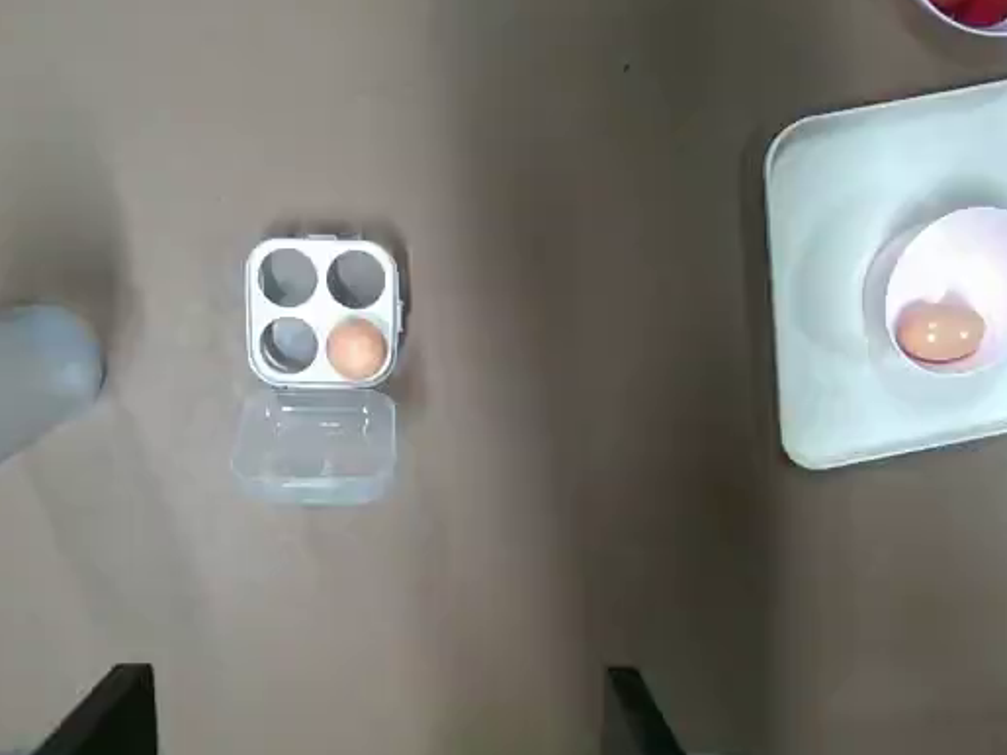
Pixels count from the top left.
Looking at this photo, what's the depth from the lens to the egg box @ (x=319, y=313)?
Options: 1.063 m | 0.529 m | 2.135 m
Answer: 0.529 m
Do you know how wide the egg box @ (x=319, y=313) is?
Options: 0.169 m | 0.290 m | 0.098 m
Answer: 0.098 m
